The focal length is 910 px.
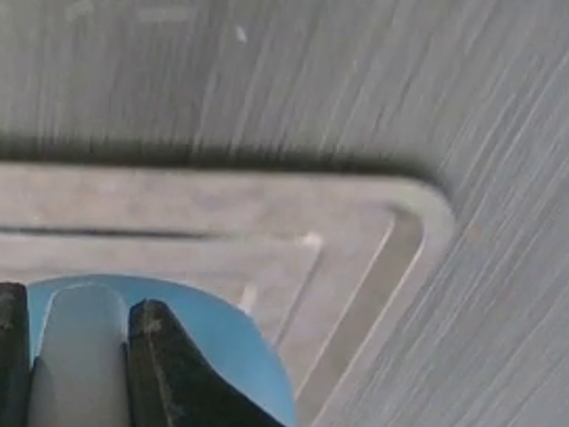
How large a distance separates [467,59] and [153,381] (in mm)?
235

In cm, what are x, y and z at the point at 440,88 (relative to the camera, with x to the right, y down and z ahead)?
(5.0, -4.2, 31.9)

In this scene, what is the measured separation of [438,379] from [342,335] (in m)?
0.078

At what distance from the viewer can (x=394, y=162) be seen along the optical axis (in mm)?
341

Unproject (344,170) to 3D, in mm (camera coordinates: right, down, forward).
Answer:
(20, -16, 337)

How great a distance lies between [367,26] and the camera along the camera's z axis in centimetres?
29.0

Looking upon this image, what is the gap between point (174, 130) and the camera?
303mm

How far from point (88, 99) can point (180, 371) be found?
195 millimetres

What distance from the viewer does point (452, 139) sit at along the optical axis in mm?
339

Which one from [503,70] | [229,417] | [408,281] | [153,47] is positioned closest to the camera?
[229,417]

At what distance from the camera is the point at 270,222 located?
13.75 inches

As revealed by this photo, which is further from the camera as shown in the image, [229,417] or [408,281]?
[408,281]

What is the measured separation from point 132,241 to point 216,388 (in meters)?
0.244

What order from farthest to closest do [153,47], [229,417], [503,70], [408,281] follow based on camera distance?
[408,281], [503,70], [153,47], [229,417]

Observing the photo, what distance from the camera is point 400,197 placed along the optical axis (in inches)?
13.53

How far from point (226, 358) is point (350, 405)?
0.303m

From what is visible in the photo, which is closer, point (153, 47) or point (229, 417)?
point (229, 417)

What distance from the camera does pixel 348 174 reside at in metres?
0.339

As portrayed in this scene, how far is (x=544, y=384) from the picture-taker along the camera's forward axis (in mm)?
494

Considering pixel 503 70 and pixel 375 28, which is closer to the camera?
pixel 375 28

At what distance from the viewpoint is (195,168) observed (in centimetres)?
31.7

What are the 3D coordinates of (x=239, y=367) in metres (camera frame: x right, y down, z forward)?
(-0.009, 0.030, 0.180)

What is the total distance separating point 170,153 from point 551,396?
28.6 centimetres
